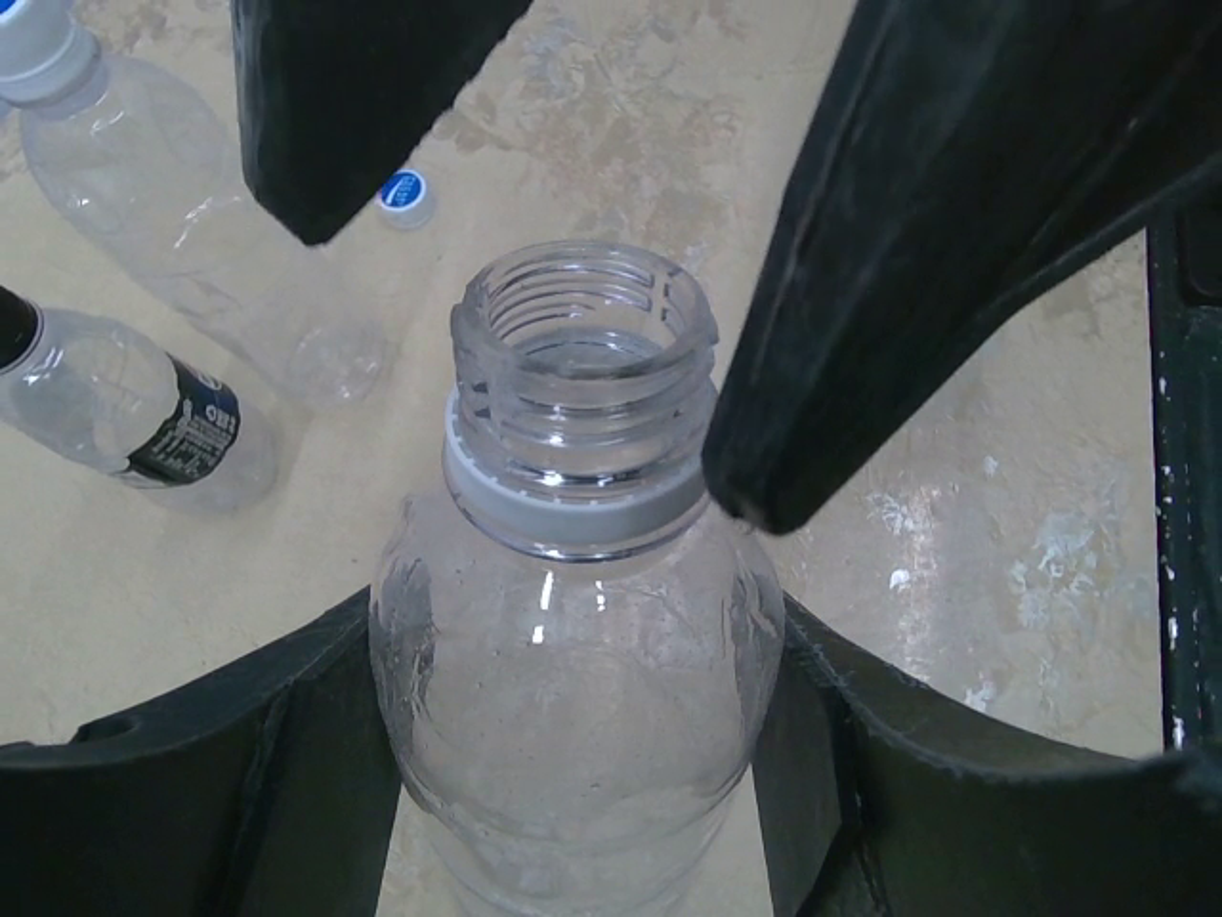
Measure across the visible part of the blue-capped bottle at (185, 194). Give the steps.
Real size ≈ 5.9 cm
Edges: (122, 265), (231, 144)
Size in pixels = √((231 - 122)² + (265 - 144)²) = 163 px
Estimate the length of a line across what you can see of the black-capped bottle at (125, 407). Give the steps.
Real size ≈ 5.4 cm
Edges: (96, 469), (155, 347)
Size in pixels = √((155 - 96)² + (469 - 347)²) = 136 px
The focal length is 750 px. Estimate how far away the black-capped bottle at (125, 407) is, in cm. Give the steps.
Distance = focal length · real size / size in pixels = 750 · 5.4 / 136 = 29.8 cm
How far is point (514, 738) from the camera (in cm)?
8.5
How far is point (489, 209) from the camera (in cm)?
42.1
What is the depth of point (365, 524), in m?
0.364
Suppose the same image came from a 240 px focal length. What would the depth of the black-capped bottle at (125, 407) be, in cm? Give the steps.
Distance = focal length · real size / size in pixels = 240 · 5.4 / 136 = 9.5 cm
